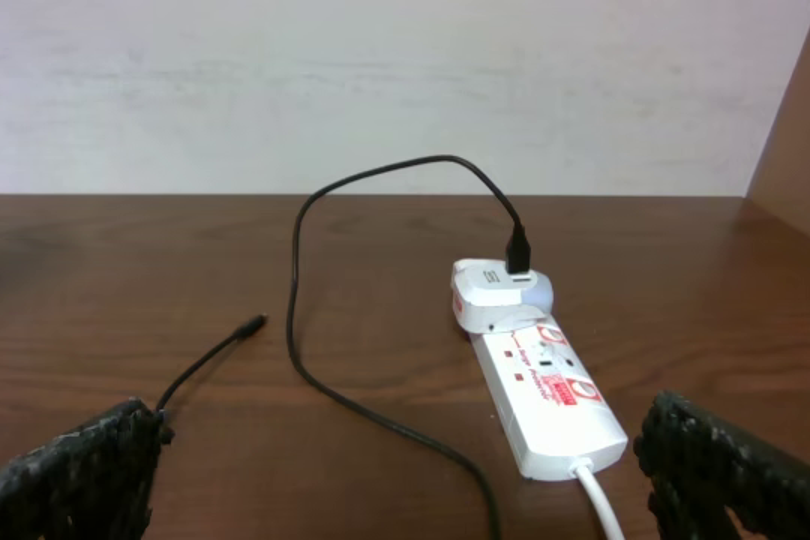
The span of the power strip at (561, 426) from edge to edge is 6.1cm.
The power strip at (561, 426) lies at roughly 27.4cm from the camera.
